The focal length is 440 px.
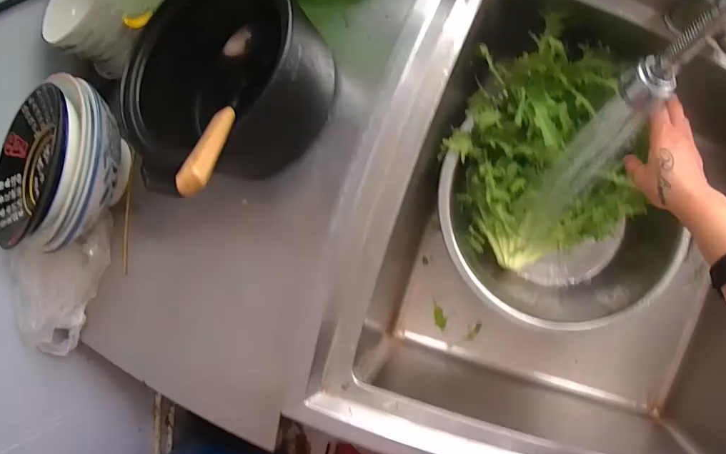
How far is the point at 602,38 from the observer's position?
19.32 inches

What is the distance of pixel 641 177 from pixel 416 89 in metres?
0.26

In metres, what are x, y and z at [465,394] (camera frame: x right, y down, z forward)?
(0.163, 0.276, 0.674)

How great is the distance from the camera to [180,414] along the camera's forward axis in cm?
118.8

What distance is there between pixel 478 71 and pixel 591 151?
22.4cm

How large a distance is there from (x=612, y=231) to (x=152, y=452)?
1256 millimetres

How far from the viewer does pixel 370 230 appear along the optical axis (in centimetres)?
47.9

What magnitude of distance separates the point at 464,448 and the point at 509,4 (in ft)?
1.83

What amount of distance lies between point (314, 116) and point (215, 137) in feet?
0.64

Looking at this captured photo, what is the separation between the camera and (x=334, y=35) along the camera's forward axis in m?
0.54

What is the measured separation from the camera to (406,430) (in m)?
0.47

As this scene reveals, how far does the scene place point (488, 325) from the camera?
692mm

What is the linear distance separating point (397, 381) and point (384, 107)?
45.3 cm

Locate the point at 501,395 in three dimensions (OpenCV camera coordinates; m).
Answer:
(0.224, 0.279, 0.665)

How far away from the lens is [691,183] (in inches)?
12.85

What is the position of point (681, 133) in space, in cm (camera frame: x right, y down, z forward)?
(31.4, -11.1, 35.9)

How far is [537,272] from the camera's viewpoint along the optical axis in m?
0.67

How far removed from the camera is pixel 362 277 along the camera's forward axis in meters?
0.48
